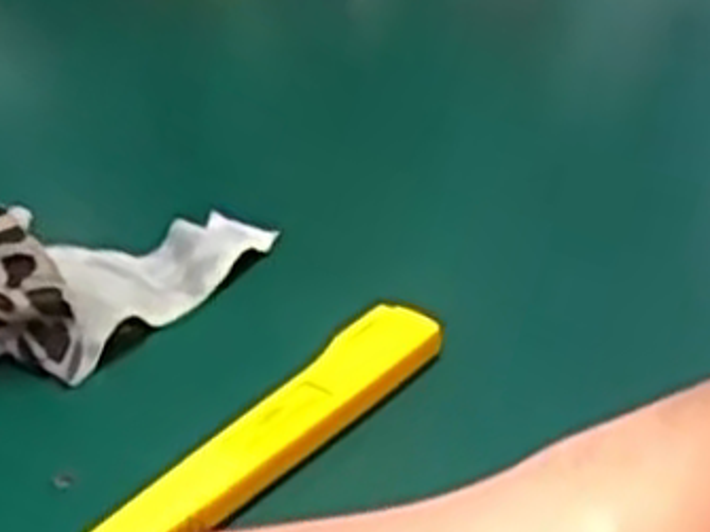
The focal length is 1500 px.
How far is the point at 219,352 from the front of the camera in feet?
1.420

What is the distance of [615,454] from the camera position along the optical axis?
0.252m

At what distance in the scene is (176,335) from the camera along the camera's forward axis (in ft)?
1.411

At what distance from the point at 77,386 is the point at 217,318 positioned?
0.047m

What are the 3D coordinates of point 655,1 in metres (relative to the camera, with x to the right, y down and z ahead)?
(0.119, -0.105, 0.592)

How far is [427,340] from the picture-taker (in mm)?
400

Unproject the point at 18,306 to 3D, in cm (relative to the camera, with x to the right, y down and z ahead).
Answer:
(-9.0, 1.1, 40.9)

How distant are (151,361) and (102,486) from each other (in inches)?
1.86

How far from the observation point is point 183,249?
452mm

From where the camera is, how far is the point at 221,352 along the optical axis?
17.06 inches

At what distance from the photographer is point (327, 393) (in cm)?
38.2

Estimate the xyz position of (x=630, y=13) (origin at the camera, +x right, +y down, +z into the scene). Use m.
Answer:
(0.111, -0.101, 0.600)

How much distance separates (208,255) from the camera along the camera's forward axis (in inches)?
17.65

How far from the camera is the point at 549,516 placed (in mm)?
245
